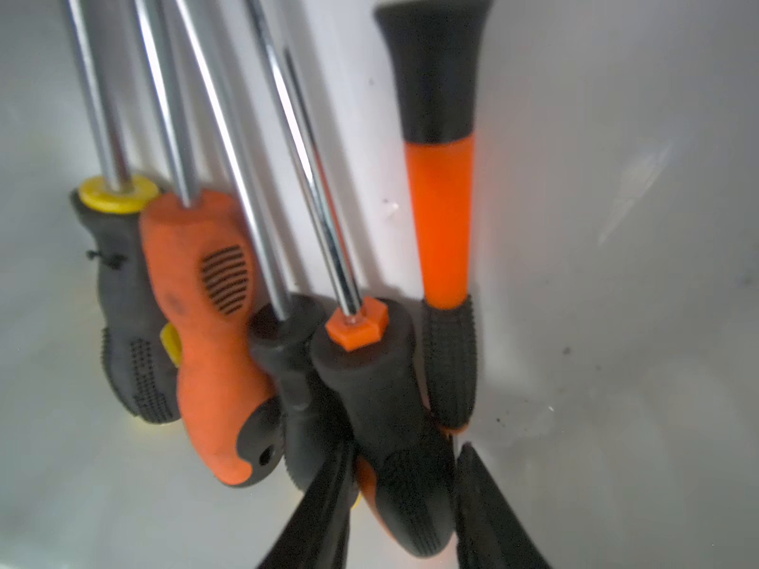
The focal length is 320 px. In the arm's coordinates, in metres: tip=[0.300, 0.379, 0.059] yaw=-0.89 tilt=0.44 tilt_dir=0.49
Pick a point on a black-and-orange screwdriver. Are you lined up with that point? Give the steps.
Black-and-orange screwdriver: at (389, 393)
Spot straight below the gripper: (404, 463)
Offset right in the image ≈ -0.005 m
Offset up in the image ≈ 0.025 m
Image right, in the arm's axes = (cos(yaw), sin(yaw)) = (cos(-0.89), sin(-0.89)) = (0.629, -0.777)
Image up, in the arm's axes = (-sin(yaw), cos(yaw)) = (0.777, 0.629)
Move = offset right · image right + offset up · image up = -0.005 · (0.629, -0.777) + 0.025 · (0.777, 0.629) = (0.016, 0.020) m
Goal = tip + move = (0.300, 0.379) + (0.016, 0.020) = (0.316, 0.399) m
Length of the move = √(0.016² + 0.020²) = 0.026 m
Lined up (within 0.02 m)? 0.026 ≥ 0.02, so no
